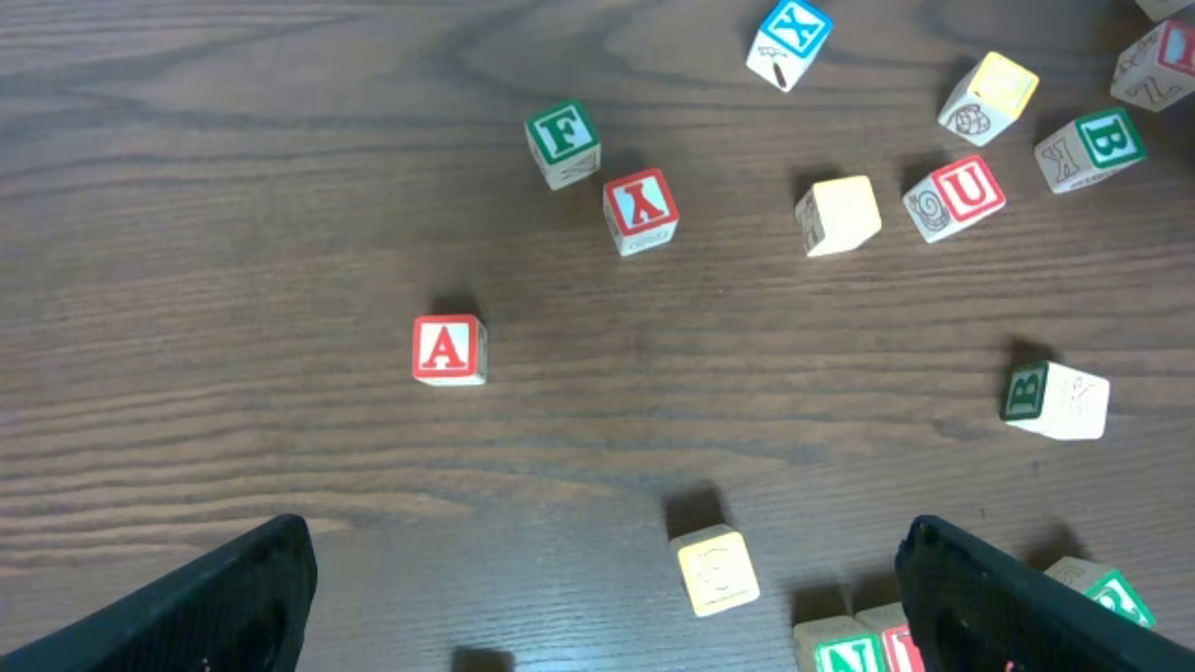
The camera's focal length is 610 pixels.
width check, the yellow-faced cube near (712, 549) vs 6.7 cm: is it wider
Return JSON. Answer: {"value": false}
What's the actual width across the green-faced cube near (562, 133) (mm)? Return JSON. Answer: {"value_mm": 34}
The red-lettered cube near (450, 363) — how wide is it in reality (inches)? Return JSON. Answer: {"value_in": 1.3}
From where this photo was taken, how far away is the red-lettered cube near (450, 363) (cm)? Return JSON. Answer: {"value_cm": 28.6}
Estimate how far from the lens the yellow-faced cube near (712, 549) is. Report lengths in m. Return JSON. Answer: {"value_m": 0.272}
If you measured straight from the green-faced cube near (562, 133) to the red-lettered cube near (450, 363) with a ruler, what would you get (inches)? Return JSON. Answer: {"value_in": 5.1}
